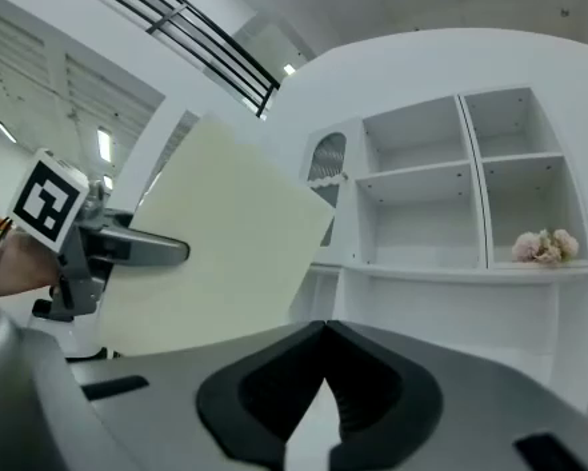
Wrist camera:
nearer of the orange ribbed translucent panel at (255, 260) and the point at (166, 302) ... No orange ribbed translucent panel in view
the shelf at (423, 172) / the point at (198, 162) distance ... 610 mm
Euclidean the point at (340, 266)–the point at (290, 123) ... 1538 mm
the point at (243, 130) observed depth ... 2008 mm
